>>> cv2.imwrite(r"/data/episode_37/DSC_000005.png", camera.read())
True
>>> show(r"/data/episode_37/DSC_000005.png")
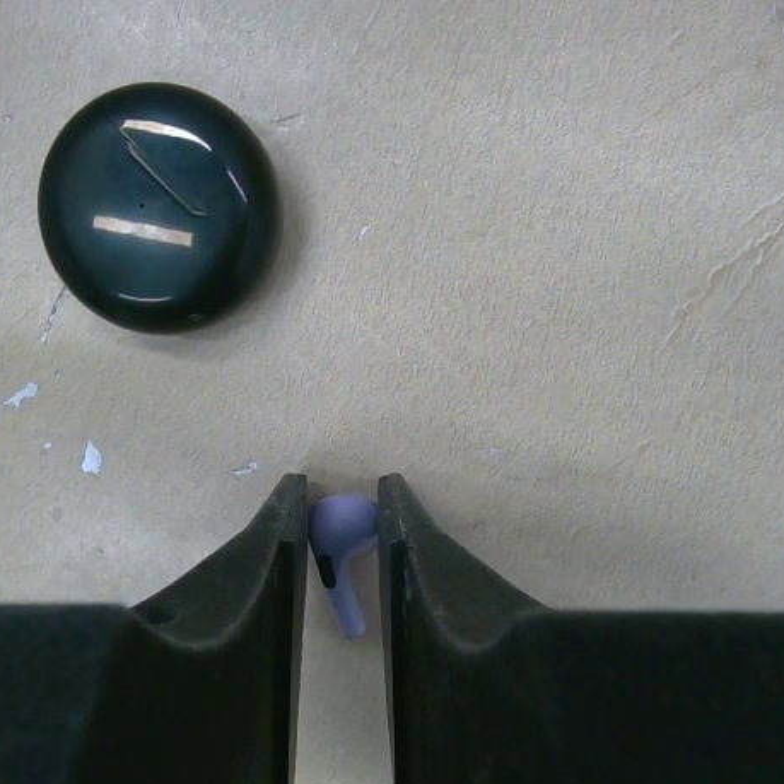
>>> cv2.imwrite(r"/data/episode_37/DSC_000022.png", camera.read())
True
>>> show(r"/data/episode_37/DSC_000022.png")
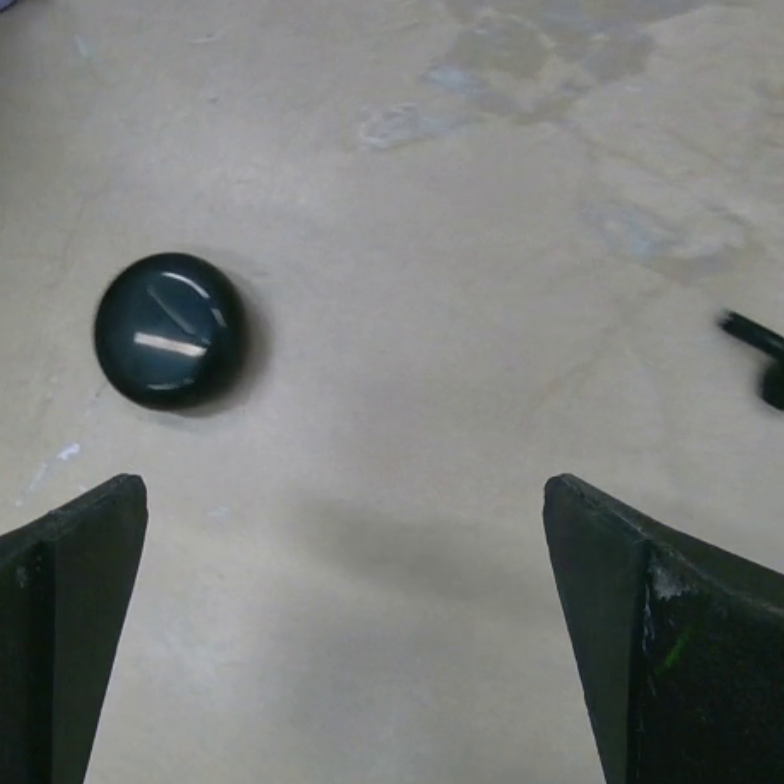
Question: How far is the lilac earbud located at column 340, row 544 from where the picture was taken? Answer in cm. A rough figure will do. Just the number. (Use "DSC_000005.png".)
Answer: 14

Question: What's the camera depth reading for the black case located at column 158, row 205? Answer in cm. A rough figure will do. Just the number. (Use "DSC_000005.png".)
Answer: 13

